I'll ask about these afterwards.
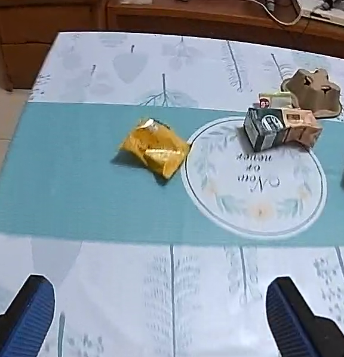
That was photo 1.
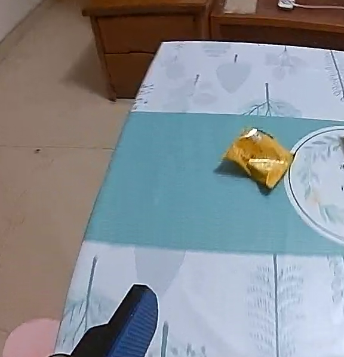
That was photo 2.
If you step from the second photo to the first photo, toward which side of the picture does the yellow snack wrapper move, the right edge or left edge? left edge
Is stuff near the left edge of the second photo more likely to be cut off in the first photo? yes
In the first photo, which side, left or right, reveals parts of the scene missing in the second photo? right
